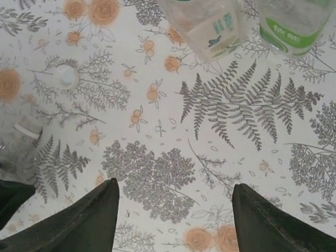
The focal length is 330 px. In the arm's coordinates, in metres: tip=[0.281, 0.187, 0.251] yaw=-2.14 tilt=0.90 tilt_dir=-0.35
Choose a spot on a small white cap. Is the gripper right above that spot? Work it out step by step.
Small white cap: at (66, 73)
Where the gripper would land: (232, 162)
Error right in the picture ≈ -0.210 m
Error up in the picture ≈ 0.110 m
Picture right, in the arm's axes = (cos(yaw), sin(yaw)) = (cos(-2.14), sin(-2.14)) = (-0.539, -0.842)
Picture up, in the arm's axes = (-sin(yaw), cos(yaw)) = (0.842, -0.539)
Move = error right * picture right + error up * picture up = -0.210 * (-0.539, -0.842) + 0.110 * (0.842, -0.539) = (0.206, 0.118) m
Target = tip + move = (0.281, 0.187) + (0.206, 0.118) = (0.487, 0.305) m
Distance to move = sqrt(0.206^2 + 0.118^2) = 0.237 m
Lined up (within 0.02 m)? 0.237 >= 0.02, so no
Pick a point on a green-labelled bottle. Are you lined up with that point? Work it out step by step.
Green-labelled bottle: at (298, 1)
Where the gripper would land: (232, 162)
Error right in the picture ≈ 0.062 m
Error up in the picture ≈ 0.124 m
Picture right, in the arm's axes = (cos(yaw), sin(yaw)) = (cos(-2.14), sin(-2.14)) = (-0.539, -0.842)
Picture up, in the arm's axes = (-sin(yaw), cos(yaw)) = (0.842, -0.539)
Move = error right * picture right + error up * picture up = 0.062 * (-0.539, -0.842) + 0.124 * (0.842, -0.539) = (0.071, -0.119) m
Target = tip + move = (0.281, 0.187) + (0.071, -0.119) = (0.352, 0.068) m
Distance to move = sqrt(0.071^2 + (-0.119)^2) = 0.139 m
Lined up (within 0.02 m)? 0.139 >= 0.02, so no
